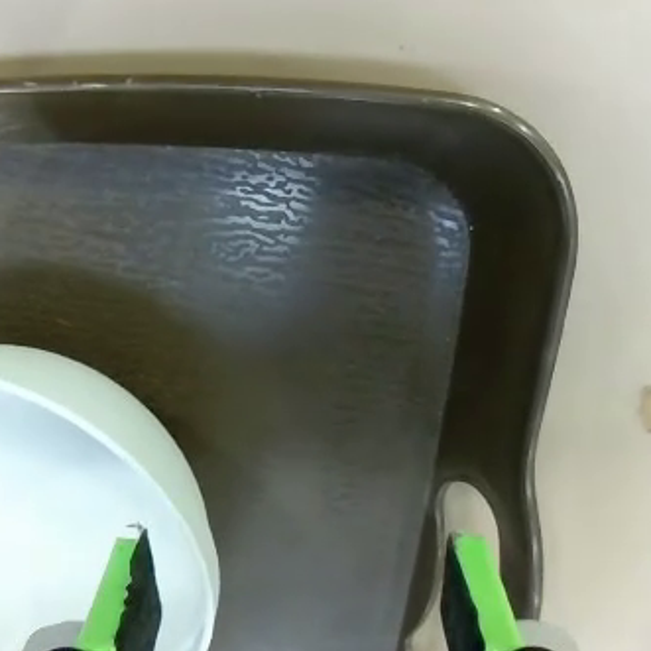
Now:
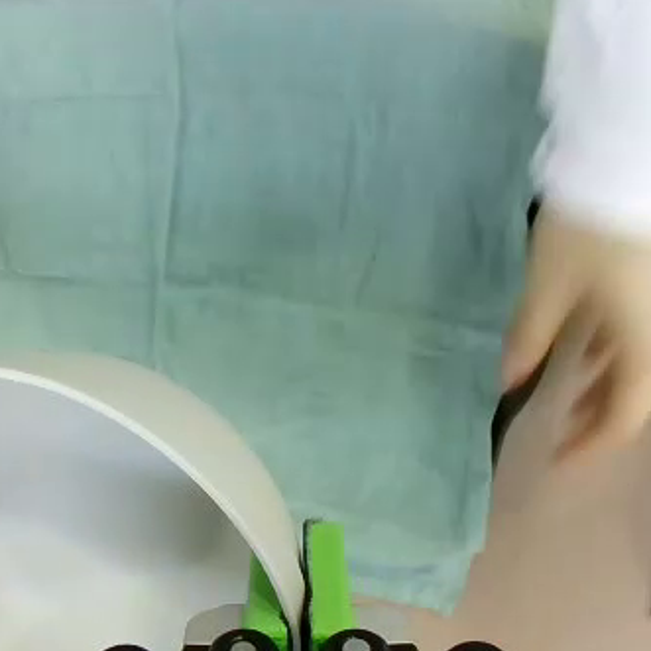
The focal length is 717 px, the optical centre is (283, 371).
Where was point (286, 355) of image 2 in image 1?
hidden
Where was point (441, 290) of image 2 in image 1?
[332, 551]
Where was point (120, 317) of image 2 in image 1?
out of view
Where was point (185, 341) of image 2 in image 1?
out of view
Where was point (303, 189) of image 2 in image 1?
hidden
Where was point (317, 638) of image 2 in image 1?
on the gripper
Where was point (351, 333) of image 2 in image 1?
hidden
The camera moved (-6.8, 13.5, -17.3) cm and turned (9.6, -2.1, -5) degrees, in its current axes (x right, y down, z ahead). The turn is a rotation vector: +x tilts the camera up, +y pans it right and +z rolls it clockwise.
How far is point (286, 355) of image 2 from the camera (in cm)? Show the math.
Same point in image 1: hidden, so can't triangulate
Estimated depth ≈ 40.3 cm
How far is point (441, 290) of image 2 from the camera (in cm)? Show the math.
Same point in image 1: (332, 551)
Lens distortion: small
Without the rotation = (332, 551) rotated by (-9.6, 2.1, 5) degrees = (340, 691)
Disparity in y = 691 − 290 = 401 px
Pixels from centre = 691 − 371 = 320 px
Depth = (focal length × move down − pixels from centre × move ahead) / disparity = (717 × 13.5 − 320 × (-17.3)) / 401 = (9679.5 − (-5536)) / 401 = 15215.5 / 401 = 37.9 cm
